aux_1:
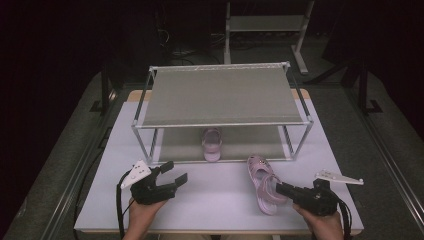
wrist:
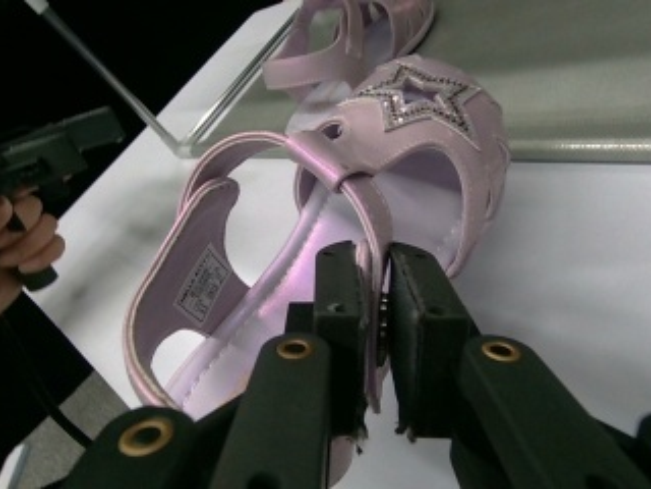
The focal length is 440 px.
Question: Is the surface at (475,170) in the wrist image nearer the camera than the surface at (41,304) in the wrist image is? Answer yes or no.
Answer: yes

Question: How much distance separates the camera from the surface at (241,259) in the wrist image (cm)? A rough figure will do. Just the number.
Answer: 30

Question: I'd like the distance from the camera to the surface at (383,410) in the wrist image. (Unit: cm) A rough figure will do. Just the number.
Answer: 18

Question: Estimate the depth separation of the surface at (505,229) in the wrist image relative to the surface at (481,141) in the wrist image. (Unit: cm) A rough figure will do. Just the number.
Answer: 8

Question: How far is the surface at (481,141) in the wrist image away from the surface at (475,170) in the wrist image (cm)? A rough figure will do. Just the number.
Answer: 1

